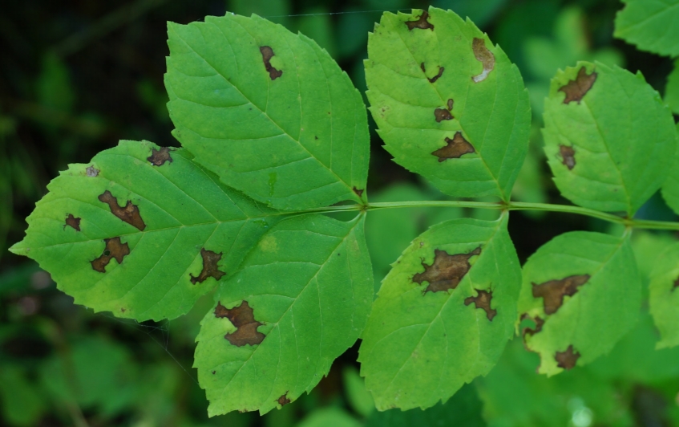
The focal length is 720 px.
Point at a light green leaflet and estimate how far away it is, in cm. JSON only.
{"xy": [146, 245], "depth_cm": 19.5}
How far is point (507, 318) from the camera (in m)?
0.21
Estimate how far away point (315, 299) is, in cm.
19.8
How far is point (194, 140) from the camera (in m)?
0.19
